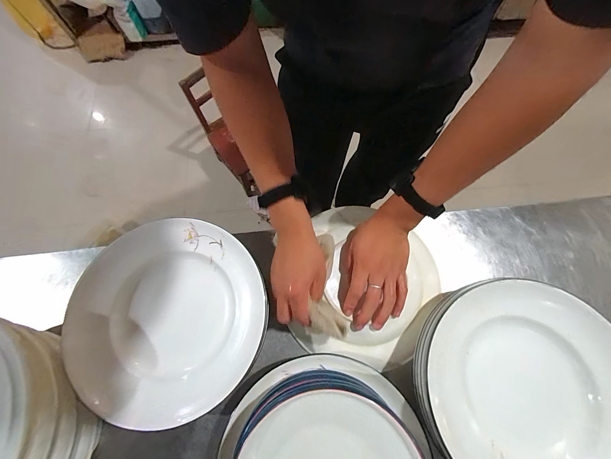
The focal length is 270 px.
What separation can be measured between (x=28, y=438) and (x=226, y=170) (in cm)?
130.4

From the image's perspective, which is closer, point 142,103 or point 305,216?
point 305,216

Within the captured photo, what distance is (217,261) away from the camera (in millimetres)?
457

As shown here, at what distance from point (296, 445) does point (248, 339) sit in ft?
0.47

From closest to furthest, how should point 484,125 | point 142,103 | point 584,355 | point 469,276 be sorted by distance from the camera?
point 484,125 → point 584,355 → point 469,276 → point 142,103

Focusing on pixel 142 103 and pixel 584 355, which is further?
pixel 142 103

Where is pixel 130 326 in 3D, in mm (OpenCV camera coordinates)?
(-290, 161, 442)

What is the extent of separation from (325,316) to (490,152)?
29.9cm

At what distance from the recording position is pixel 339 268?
1.489ft

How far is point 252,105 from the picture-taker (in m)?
0.34

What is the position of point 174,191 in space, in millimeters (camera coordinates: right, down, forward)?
(-730, -208, 1486)

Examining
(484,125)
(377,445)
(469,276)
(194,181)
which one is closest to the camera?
(484,125)

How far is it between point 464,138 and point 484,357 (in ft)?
1.07

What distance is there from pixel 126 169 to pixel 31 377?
1.51 m

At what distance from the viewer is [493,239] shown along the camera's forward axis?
1.709ft

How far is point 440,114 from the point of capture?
1.932 ft

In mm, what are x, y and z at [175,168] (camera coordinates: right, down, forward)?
(-752, -351, 1541)

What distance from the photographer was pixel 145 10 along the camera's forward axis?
1585 millimetres

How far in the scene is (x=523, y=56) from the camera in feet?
0.84

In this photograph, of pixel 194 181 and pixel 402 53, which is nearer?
pixel 402 53

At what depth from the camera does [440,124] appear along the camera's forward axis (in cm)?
61.6

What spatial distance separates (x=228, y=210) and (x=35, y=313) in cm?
88.3

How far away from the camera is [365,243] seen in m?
0.42
